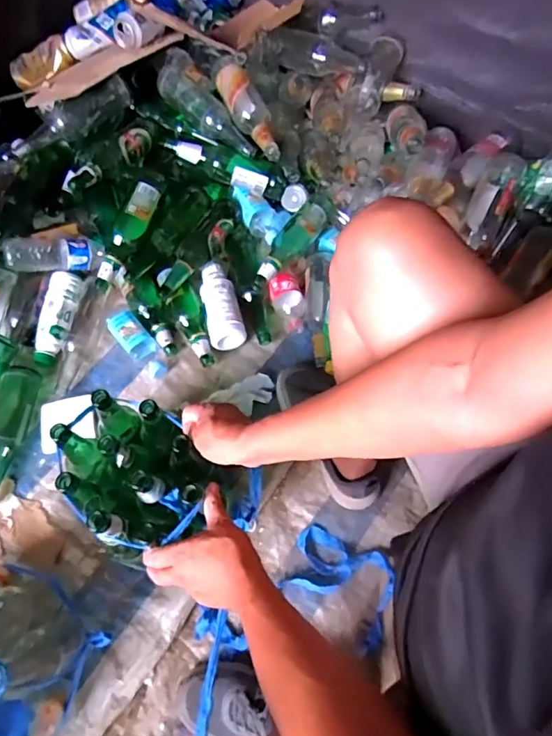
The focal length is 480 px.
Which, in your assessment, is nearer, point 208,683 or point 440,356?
point 440,356

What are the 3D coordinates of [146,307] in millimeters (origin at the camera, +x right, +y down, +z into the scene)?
(-262, -122, 943)

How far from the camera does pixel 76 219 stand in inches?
41.06

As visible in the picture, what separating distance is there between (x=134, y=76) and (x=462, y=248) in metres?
0.956

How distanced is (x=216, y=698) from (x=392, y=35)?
1187 mm

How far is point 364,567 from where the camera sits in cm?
80.5

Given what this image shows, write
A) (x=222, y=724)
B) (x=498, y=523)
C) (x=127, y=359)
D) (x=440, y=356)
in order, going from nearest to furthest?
(x=498, y=523), (x=440, y=356), (x=222, y=724), (x=127, y=359)

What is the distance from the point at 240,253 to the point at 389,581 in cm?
69.0

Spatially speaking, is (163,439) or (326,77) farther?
(326,77)

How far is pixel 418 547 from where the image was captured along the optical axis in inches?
16.58

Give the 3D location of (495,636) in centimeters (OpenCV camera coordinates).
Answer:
(12.1, 15.0, 27.7)

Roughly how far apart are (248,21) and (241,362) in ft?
2.430

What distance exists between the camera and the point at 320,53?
926 mm

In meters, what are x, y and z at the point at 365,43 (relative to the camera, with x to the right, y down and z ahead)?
(0.177, -0.659, 0.982)

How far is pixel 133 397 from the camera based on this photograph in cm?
90.2

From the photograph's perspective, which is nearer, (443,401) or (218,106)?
(443,401)

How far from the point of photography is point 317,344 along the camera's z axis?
0.921 metres

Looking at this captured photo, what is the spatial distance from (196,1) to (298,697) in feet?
4.300

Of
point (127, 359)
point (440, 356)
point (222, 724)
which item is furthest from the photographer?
point (127, 359)

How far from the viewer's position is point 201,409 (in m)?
0.613

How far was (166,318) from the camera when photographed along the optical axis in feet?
3.108

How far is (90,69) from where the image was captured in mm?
917

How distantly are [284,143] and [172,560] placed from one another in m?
0.798
